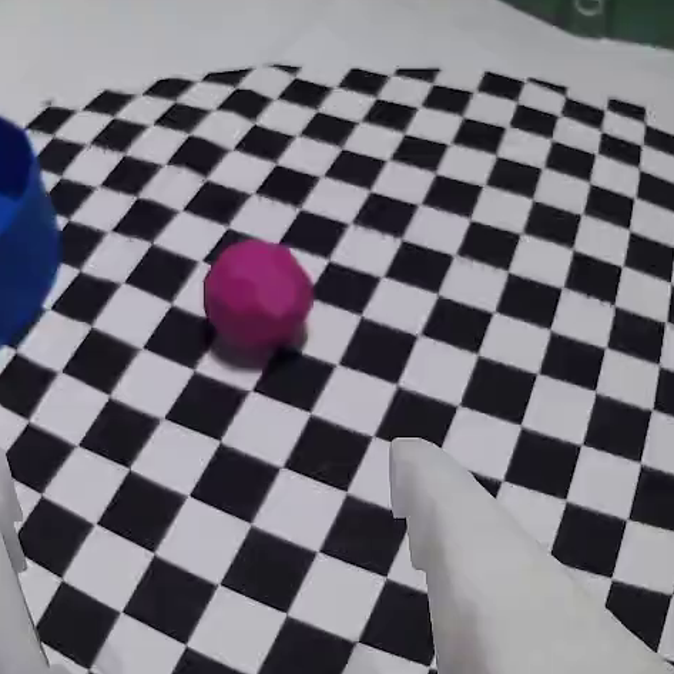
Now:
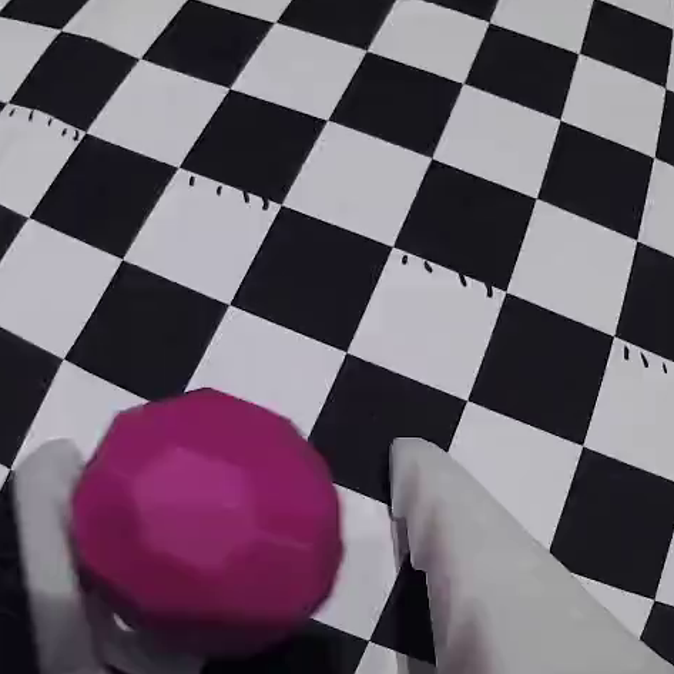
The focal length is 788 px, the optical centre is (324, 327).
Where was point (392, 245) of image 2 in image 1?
[351, 223]
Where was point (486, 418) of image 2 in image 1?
[392, 284]
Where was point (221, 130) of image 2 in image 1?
[273, 180]
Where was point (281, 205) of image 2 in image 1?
[301, 209]
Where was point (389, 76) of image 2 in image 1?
[353, 158]
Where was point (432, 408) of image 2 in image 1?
[367, 280]
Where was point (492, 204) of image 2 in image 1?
[398, 207]
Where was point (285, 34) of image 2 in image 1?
[303, 141]
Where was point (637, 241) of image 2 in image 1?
[471, 220]
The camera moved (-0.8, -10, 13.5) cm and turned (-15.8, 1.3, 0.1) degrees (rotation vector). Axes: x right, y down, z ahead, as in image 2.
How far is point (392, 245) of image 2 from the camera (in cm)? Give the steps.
In image 1: (351, 223)
Lens distortion: small
With the camera's turn undone = (351, 223) rotated by (15.8, -1.3, -0.1) degrees = (334, -13)
Shift in y = -13 − 245 = -258 px
Pixels from centre = -13 − 327 = -340 px
Depth = (focal length × move down − pixels from centre × move ahead) ÷ shift = (788 × (-10) − (-340) × 13.5) ÷ (-258) = (-7880 − (-4590)) ÷ (-258) = -3290 ÷ (-258) = 12.8 cm
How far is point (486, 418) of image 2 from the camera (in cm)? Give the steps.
In image 1: (392, 284)
Lens distortion: small
With the camera's turn undone = (392, 284) rotated by (15.8, -1.3, -0.1) degrees = (377, 57)
Shift in y = 57 − 418 = -361 px
Pixels from centre = 57 − 327 = -270 px
Depth = (focal length × move down − pixels from centre × move ahead) ÷ shift = (788 × (-10) − (-270) × 13.5) ÷ (-361) = (-7880 − (-3645)) ÷ (-361) = -4235 ÷ (-361) = 11.7 cm
